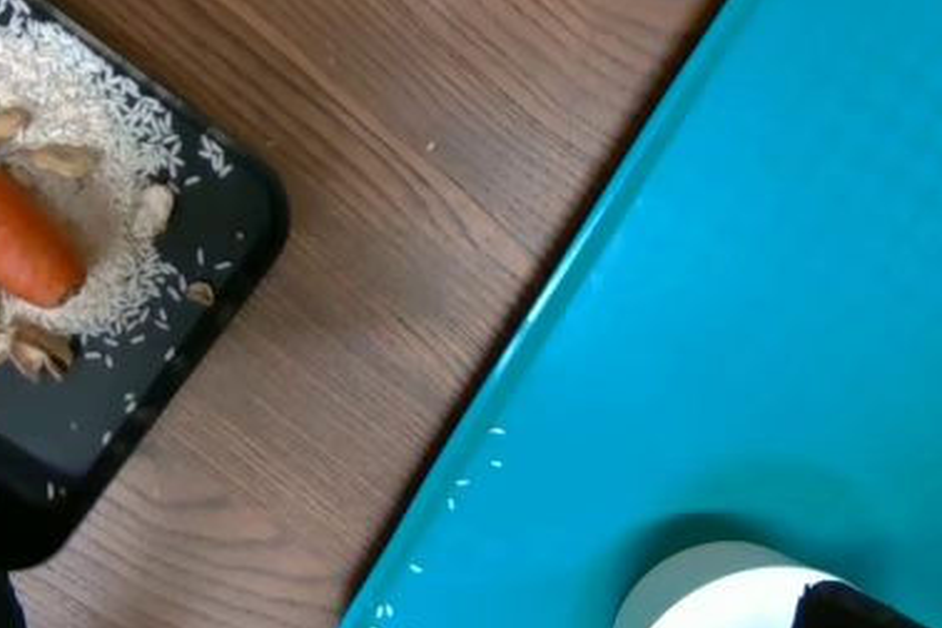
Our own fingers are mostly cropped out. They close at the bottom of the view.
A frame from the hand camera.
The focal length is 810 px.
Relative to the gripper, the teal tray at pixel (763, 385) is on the right.
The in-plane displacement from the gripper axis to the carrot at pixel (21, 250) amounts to 13.4 cm to the left and 2.7 cm down.
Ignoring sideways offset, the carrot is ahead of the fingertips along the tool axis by 19.1 cm.
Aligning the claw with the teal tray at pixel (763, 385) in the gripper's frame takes 15.3 cm to the right and 10.4 cm down.
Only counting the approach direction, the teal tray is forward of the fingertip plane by 23.2 cm.
